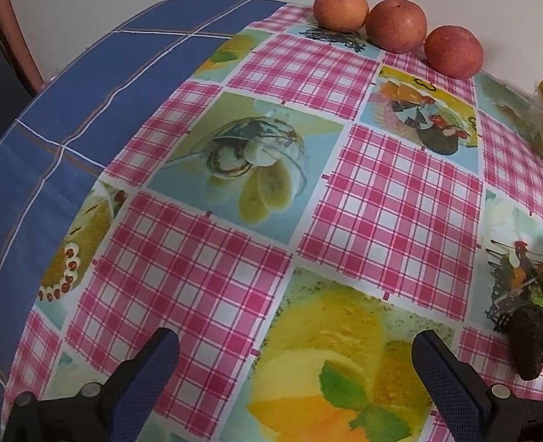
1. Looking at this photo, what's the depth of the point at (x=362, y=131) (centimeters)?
20.7 cm
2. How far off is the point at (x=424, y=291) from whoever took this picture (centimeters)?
15.2 cm
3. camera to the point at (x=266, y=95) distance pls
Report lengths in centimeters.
22.7 cm
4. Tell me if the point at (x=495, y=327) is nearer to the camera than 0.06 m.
no
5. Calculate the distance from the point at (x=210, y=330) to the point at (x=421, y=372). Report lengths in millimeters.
111 mm
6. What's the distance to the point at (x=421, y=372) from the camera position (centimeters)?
8.6 cm
